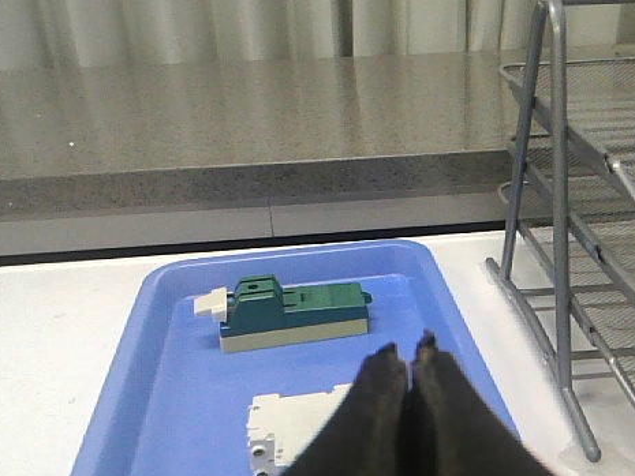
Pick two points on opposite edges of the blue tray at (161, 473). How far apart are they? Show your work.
Actual span ≈ 27.2 cm
Edges: (88, 430), (457, 310)
Span in pixels = √((457 − 88)² + (430 − 310)²) = 388 px
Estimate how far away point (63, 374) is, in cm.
52.7
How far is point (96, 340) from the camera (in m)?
0.57
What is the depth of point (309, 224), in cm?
73.0
